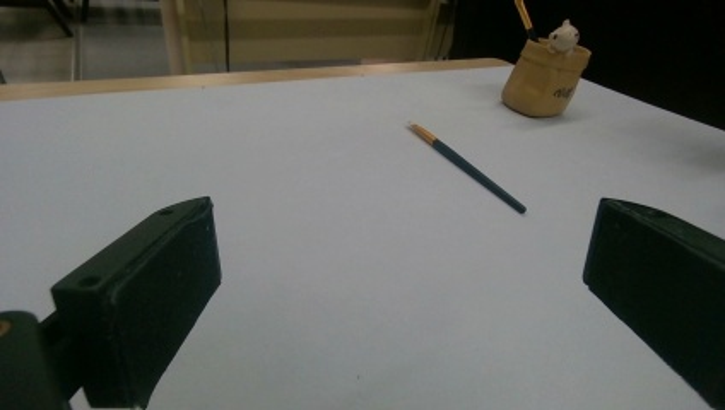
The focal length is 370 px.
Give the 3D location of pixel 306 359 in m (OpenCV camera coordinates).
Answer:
(-0.024, 0.069, 0.163)

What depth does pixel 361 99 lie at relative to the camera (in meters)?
0.414

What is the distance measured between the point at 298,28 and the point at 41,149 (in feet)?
4.886

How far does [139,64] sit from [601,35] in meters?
2.447

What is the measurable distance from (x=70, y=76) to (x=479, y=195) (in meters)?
2.526

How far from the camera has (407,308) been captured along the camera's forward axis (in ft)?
0.632

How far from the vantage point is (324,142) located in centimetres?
32.5

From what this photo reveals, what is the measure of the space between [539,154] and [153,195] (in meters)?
0.335

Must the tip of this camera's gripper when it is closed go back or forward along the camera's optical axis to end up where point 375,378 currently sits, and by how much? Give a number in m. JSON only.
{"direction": "forward", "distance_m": 0.047}

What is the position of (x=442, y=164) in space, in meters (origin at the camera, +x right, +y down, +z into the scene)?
(0.070, -0.034, 0.320)

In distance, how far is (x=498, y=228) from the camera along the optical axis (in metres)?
0.257

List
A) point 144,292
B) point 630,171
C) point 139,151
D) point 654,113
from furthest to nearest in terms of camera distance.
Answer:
point 654,113 > point 630,171 > point 139,151 > point 144,292

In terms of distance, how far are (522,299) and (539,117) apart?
305 mm

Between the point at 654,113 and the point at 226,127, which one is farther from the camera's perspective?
the point at 654,113

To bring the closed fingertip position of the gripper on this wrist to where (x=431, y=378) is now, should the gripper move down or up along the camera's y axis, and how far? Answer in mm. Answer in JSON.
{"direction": "down", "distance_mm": 70}

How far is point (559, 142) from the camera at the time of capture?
1.279 ft

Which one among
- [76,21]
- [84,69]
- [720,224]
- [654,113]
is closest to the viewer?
[720,224]

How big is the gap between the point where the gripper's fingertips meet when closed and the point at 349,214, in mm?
138

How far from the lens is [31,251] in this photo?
0.623 feet

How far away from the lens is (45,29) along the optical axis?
102.33 inches

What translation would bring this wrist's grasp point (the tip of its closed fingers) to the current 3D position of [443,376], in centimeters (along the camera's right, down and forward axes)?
(2.6, 7.0, 5.2)

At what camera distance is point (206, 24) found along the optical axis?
1.403 meters

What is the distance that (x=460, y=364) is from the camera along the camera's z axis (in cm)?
17.0

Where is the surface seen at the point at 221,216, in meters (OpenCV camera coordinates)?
(-0.087, 0.008, 0.231)

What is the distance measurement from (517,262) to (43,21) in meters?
3.770

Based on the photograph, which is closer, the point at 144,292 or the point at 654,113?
the point at 144,292

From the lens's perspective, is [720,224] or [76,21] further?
[76,21]
